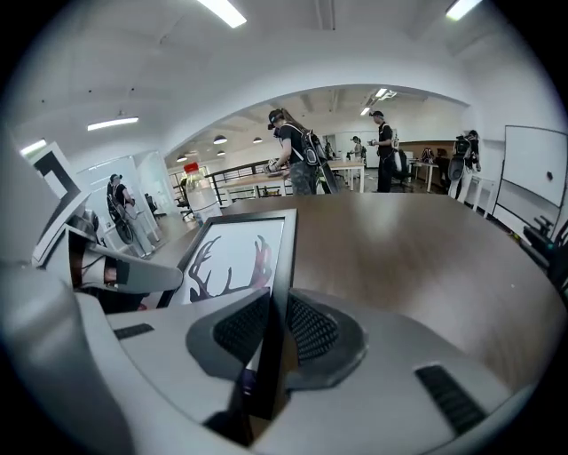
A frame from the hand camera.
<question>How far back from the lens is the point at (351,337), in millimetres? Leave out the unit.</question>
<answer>46</answer>
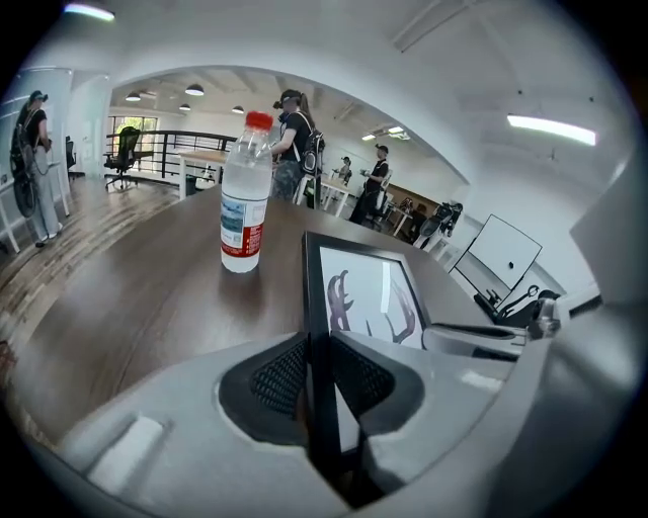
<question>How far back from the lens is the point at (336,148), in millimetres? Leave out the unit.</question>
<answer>4379</answer>
